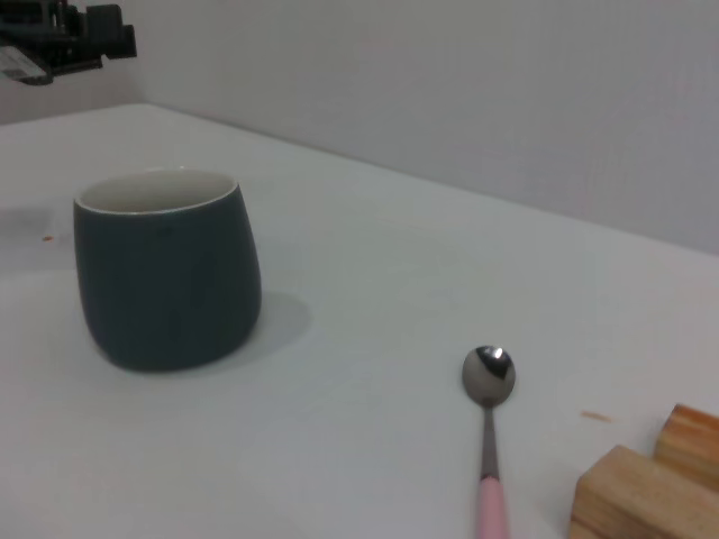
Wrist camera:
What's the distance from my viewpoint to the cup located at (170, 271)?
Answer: 32.8 centimetres
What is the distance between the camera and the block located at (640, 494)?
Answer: 23.0 centimetres
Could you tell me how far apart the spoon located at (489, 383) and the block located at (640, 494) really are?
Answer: 10.0 centimetres
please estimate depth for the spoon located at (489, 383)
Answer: 32.1 centimetres
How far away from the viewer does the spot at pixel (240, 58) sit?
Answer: 77.3 centimetres
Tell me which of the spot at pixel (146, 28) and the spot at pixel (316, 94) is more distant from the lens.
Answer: The spot at pixel (146, 28)
